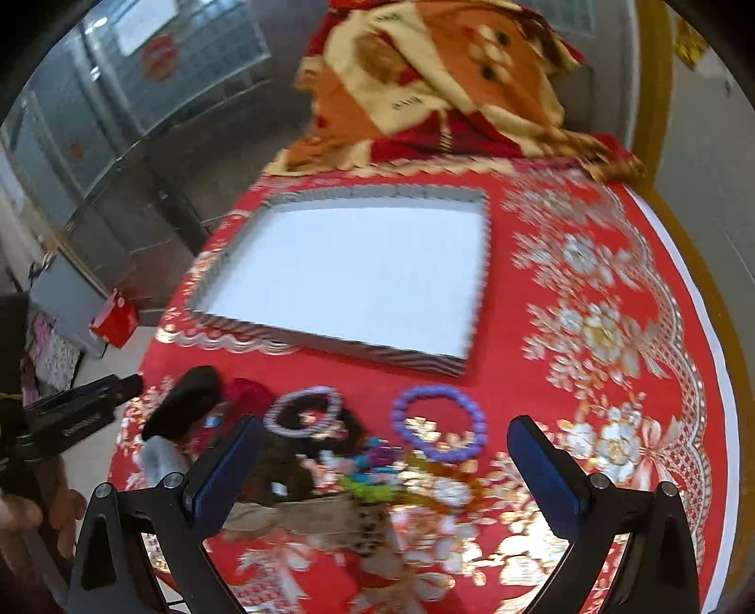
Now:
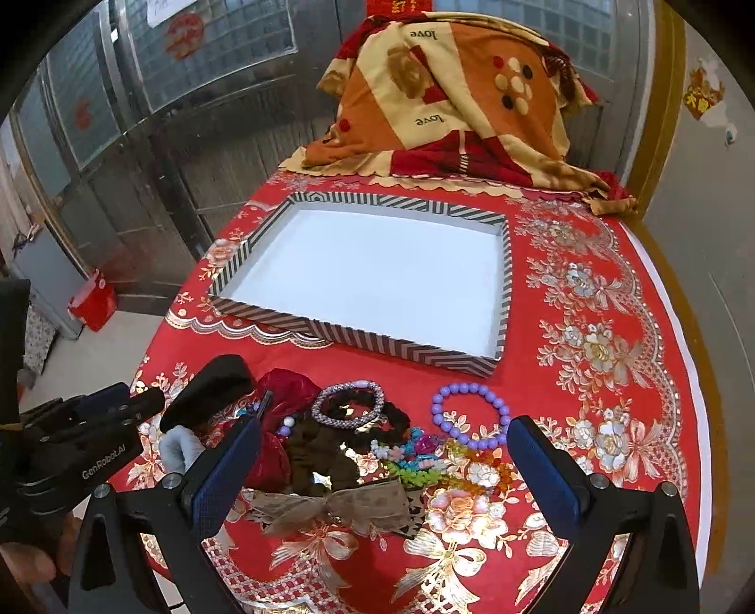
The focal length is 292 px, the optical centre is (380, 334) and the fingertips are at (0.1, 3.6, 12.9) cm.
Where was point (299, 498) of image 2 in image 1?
[253, 507]
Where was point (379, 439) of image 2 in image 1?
[332, 450]
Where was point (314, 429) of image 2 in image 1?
[270, 438]
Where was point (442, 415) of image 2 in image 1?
[404, 422]
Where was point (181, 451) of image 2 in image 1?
[156, 460]
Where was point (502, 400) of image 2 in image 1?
[477, 404]
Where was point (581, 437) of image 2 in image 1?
[577, 445]
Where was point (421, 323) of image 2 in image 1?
[387, 319]
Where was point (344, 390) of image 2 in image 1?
[298, 397]
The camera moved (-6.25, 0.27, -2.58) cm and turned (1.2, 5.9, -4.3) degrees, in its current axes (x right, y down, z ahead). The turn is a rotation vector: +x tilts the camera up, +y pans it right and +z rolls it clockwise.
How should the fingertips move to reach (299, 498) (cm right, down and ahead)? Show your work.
Same point in image 1: (253, 507)
Lens distortion: too large to triangulate
Estimated depth ≈ 18.7 cm
Right of the camera ≈ -6.0 cm
Down from the camera ≈ 12.1 cm
Offset = (right, down, depth) - fingertips = (-6.0, 12.1, 18.7) - (0.1, 3.6, 12.9) = (-6.1, 8.5, 5.8) cm
Between the fingers? no
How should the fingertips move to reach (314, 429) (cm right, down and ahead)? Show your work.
Same point in image 1: (270, 438)
Lens distortion: too large to triangulate
Estimated depth ≈ 22.3 cm
Right of the camera ≈ -5.3 cm
Down from the camera ≈ 7.6 cm
Offset = (right, down, depth) - fingertips = (-5.3, 7.6, 22.3) - (0.1, 3.6, 12.9) = (-5.4, 4.0, 9.4) cm
Between the fingers? no
